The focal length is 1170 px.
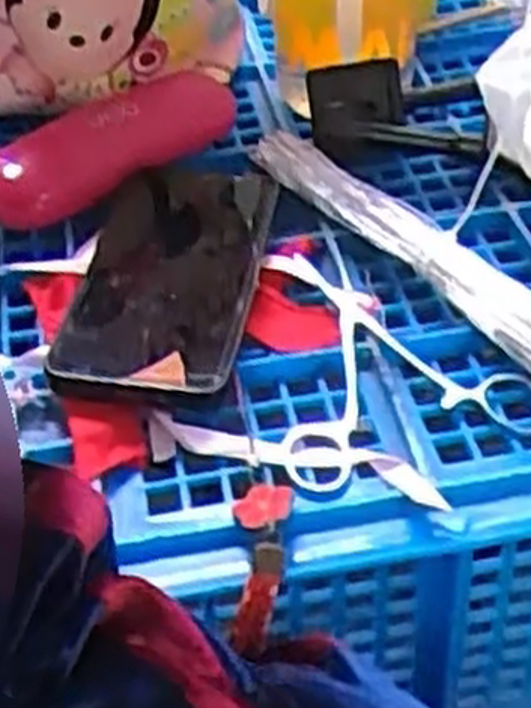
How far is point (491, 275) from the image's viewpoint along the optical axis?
52.1 cm

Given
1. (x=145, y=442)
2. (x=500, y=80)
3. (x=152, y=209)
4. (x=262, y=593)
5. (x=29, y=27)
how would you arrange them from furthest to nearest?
(x=152, y=209), (x=29, y=27), (x=500, y=80), (x=145, y=442), (x=262, y=593)

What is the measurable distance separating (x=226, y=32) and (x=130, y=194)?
4.25 inches

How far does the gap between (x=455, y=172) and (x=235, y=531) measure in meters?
0.268

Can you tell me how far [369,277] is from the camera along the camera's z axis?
1.844ft

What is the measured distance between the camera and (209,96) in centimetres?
63.5

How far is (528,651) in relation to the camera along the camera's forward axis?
0.529 meters

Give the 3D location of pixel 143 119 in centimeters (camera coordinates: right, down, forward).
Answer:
(-6.2, -12.0, 59.4)

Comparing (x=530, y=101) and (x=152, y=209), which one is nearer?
(x=530, y=101)

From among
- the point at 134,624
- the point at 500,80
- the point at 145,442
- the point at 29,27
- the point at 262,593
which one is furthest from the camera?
the point at 29,27

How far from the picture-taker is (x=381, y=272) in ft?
1.834

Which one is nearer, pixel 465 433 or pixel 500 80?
pixel 465 433

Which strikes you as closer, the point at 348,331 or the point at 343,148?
the point at 348,331

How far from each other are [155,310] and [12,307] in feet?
0.558

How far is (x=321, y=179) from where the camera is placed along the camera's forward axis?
591 mm

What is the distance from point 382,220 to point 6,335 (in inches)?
7.37

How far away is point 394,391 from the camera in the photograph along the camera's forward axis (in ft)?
1.652

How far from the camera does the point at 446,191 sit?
63.3cm

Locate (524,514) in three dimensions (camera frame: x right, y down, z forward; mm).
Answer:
(98, 61, 454)

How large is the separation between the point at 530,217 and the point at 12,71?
11.12 inches

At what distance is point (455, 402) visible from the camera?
499mm

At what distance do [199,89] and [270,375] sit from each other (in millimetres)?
196

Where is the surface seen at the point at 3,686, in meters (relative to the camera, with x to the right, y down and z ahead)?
(-0.070, 0.089, 0.315)
